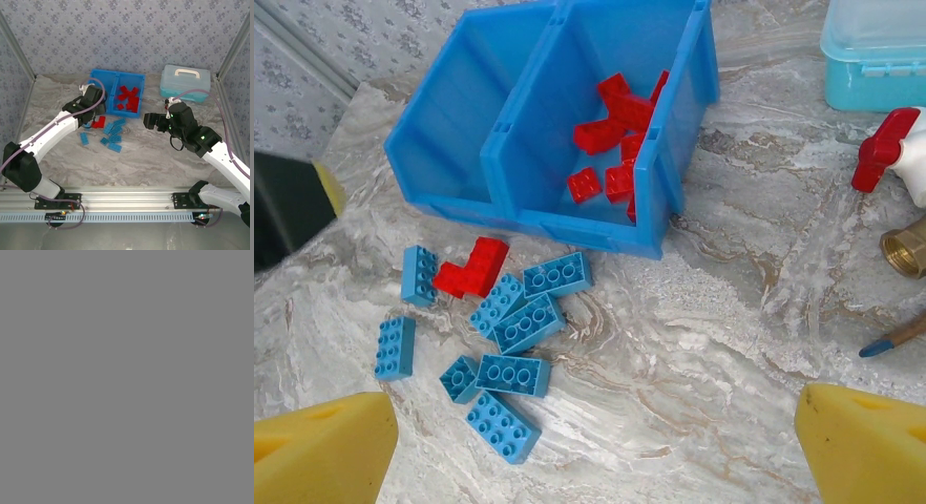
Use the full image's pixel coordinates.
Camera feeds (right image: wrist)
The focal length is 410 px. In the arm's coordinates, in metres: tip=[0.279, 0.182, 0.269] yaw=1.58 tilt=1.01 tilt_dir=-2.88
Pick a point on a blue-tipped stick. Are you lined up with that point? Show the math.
Blue-tipped stick: at (894, 336)
Spot straight below the gripper: (726, 456)
Offset right in the image ≈ 0.126 m
Offset up in the image ≈ 0.067 m
Image right, in the arm's axes = (cos(yaw), sin(yaw)) = (cos(1.58), sin(1.58)) = (-0.009, 1.000)
Image up, in the arm's axes = (-sin(yaw), cos(yaw)) = (-1.000, -0.009)
Move = offset right × image right + offset up × image up = 0.126 × (-0.009, 1.000) + 0.067 × (-1.000, -0.009) = (-0.068, 0.125) m
Target = tip + move = (0.279, 0.182) + (-0.068, 0.125) = (0.211, 0.307) m
Length of the move = √((-0.068)² + 0.125²) = 0.142 m
Lined up (within 0.02 m)? 0.142 ≥ 0.02, so no
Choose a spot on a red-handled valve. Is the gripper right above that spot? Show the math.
Red-handled valve: at (884, 147)
Spot straight below the gripper: (726, 456)
Offset right in the image ≈ 0.157 m
Offset up in the image ≈ 0.201 m
Image right, in the arm's axes = (cos(yaw), sin(yaw)) = (cos(1.58), sin(1.58)) = (-0.009, 1.000)
Image up, in the arm's axes = (-sin(yaw), cos(yaw)) = (-1.000, -0.009)
Move = offset right × image right + offset up × image up = 0.157 × (-0.009, 1.000) + 0.201 × (-1.000, -0.009) = (-0.202, 0.155) m
Target = tip + move = (0.279, 0.182) + (-0.202, 0.155) = (0.077, 0.337) m
Length of the move = √((-0.202)² + 0.155²) = 0.255 m
Lined up (within 0.02 m)? 0.255 ≥ 0.02, so no
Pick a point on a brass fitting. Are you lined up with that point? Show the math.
Brass fitting: at (907, 247)
Spot straight below the gripper: (726, 456)
Offset right in the image ≈ 0.151 m
Offset up in the image ≈ 0.126 m
Image right, in the arm's axes = (cos(yaw), sin(yaw)) = (cos(1.58), sin(1.58)) = (-0.009, 1.000)
Image up, in the arm's axes = (-sin(yaw), cos(yaw)) = (-1.000, -0.009)
Move = offset right × image right + offset up × image up = 0.151 × (-0.009, 1.000) + 0.126 × (-1.000, -0.009) = (-0.127, 0.150) m
Target = tip + move = (0.279, 0.182) + (-0.127, 0.150) = (0.152, 0.332) m
Length of the move = √((-0.127)² + 0.150²) = 0.197 m
Lined up (within 0.02 m)? 0.197 ≥ 0.02, so no
